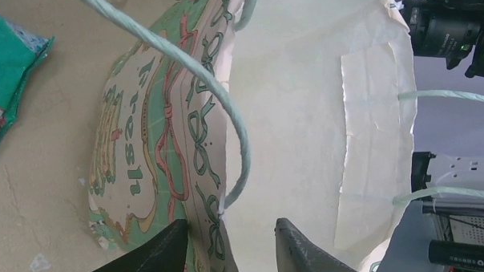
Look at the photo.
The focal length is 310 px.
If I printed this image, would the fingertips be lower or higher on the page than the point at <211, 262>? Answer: higher
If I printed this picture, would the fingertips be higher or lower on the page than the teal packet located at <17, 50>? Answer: lower
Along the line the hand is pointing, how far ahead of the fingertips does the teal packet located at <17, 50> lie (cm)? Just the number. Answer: 16.5
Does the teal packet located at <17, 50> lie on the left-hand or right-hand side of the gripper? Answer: left
